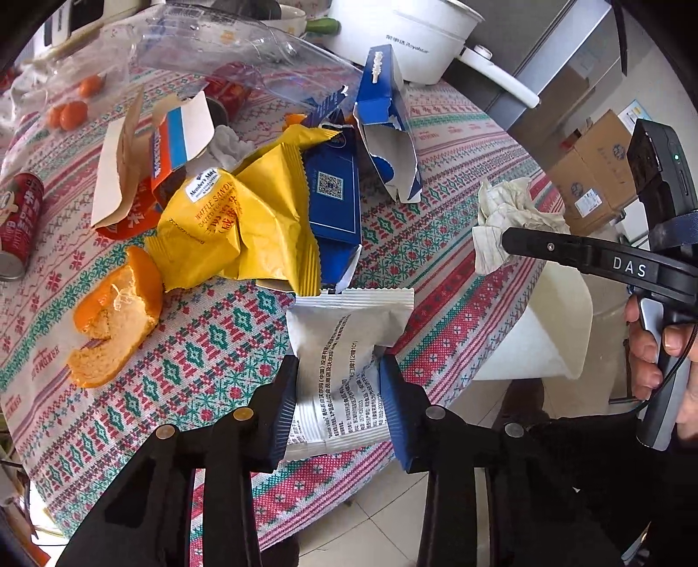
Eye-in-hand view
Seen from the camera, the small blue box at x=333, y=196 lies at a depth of 13 centimetres.
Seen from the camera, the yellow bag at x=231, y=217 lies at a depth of 12 centimetres.
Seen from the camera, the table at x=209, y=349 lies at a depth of 14 centimetres.
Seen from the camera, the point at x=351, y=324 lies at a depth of 12 centimetres.
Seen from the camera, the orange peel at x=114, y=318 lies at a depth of 11 centimetres.
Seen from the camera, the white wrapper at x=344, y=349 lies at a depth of 12 centimetres.
